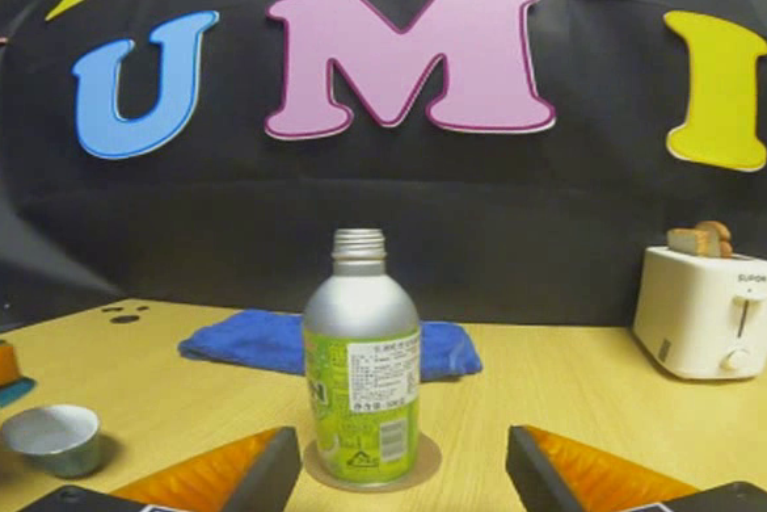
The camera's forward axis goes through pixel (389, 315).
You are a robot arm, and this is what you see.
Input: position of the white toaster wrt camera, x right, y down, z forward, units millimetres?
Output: (299, 0, 329)
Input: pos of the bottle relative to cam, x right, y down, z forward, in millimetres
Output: (-16, 1, 207)
